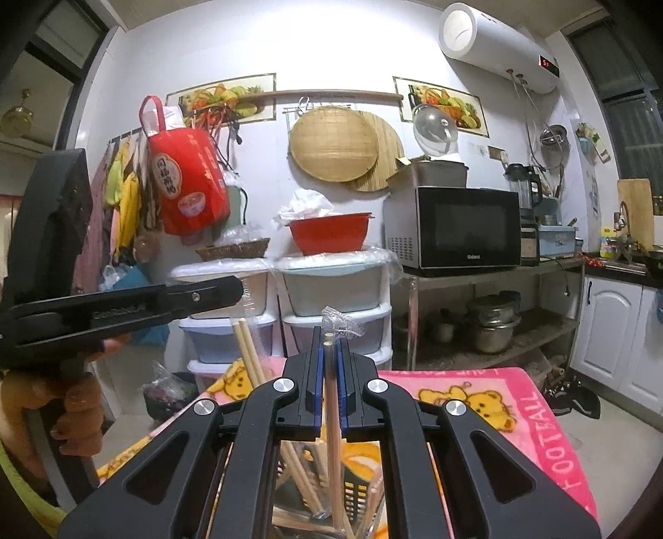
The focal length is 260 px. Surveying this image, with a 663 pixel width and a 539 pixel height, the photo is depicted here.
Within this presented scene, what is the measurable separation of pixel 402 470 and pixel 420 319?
1141 millimetres

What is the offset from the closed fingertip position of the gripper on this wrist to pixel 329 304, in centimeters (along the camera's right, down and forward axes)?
(0.1, 5.8, 61.9)

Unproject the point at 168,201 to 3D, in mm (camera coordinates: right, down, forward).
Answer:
(-578, -255, 757)

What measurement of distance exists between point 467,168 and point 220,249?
0.86 metres

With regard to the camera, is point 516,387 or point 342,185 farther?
point 342,185

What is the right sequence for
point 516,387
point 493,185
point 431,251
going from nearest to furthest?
1. point 516,387
2. point 431,251
3. point 493,185

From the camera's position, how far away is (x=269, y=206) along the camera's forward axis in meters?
1.02

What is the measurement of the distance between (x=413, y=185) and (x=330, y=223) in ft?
1.04

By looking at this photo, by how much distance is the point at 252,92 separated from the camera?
36.90 inches

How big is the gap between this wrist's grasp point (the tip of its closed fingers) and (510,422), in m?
0.47

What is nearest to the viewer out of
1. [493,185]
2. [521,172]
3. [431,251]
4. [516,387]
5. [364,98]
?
[516,387]

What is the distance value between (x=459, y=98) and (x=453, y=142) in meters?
0.40

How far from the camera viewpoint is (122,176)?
0.82 meters

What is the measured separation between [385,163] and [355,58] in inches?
25.22

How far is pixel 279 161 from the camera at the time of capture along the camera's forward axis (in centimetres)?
100.1

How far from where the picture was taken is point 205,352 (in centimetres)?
76.8

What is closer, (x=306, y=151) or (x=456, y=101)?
(x=306, y=151)

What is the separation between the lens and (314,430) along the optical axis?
0.06 m

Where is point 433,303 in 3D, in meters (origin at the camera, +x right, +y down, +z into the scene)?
(0.499, 0.146, 1.143)

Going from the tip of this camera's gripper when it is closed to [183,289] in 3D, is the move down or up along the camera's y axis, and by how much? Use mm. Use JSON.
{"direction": "up", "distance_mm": 28}

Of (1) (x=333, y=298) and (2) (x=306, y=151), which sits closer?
(1) (x=333, y=298)

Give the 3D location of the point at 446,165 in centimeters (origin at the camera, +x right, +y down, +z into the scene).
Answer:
(38.0, -34.7, 71.2)

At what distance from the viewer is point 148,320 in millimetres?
89

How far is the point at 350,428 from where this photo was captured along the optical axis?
64mm

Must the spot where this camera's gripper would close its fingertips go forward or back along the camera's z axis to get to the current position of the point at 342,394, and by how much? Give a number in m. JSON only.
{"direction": "back", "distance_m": 0.053}

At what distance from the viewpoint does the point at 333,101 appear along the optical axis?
38.86 inches

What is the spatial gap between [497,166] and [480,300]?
2.664ft
